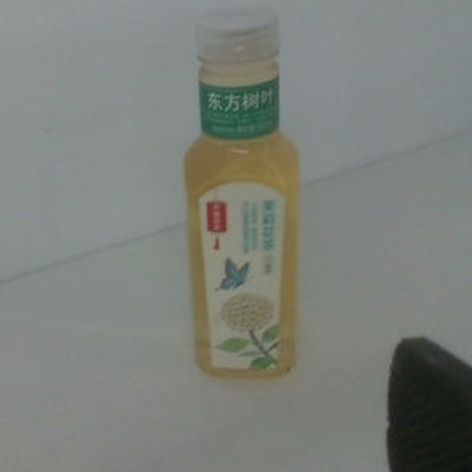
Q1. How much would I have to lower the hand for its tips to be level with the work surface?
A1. 21.2 cm

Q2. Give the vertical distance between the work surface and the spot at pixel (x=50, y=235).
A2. 2.3 cm

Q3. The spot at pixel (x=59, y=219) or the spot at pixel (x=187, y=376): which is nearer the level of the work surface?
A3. the spot at pixel (x=187, y=376)

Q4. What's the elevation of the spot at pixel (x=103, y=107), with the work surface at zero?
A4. 11.5 cm

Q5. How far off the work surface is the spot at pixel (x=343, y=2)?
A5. 15.2 cm

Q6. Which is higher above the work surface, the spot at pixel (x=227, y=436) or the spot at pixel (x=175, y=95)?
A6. the spot at pixel (x=175, y=95)

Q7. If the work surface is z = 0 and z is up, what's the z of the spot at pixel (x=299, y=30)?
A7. 13.8 cm

